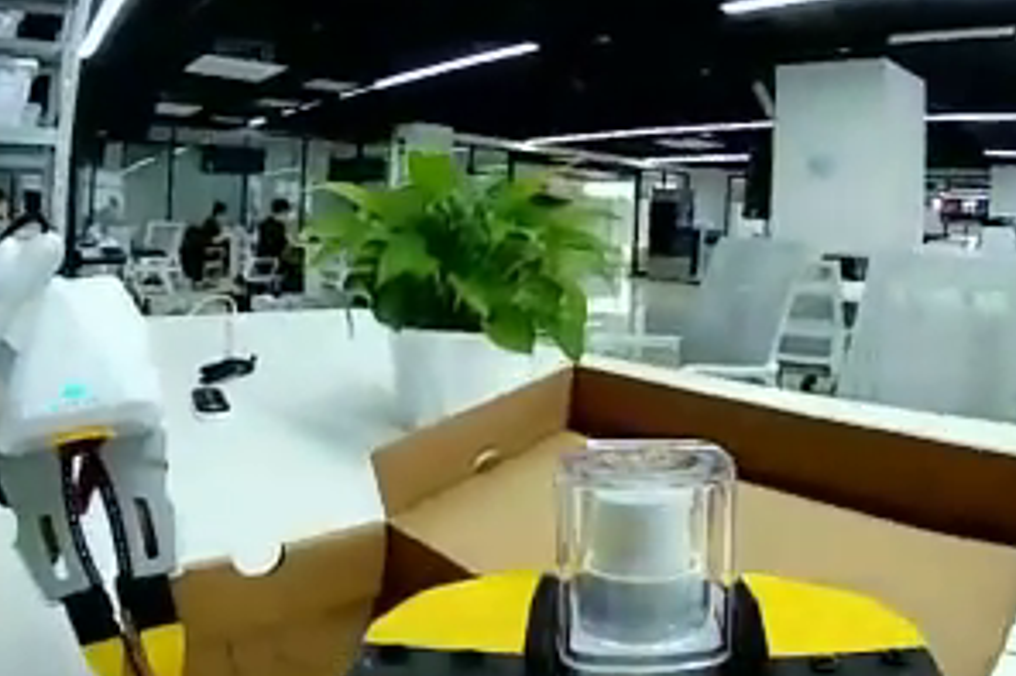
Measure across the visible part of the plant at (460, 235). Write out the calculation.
Real span ≈ 17.6 cm
Opposite edges: (434, 328), (476, 180)
Span in the image = √((476 - 434)² + (328 - 180)²) = 154 px
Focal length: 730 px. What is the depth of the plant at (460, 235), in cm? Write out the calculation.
Depth = focal length · real span / span in the image = 730 · 17.6 / 154 = 83.4 cm
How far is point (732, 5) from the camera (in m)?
4.381
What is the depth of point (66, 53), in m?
1.703
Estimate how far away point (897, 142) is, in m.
5.462
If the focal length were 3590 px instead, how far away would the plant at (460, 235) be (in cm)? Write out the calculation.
Depth = focal length · real span / span in the image = 3590 · 17.6 / 154 = 410.3 cm
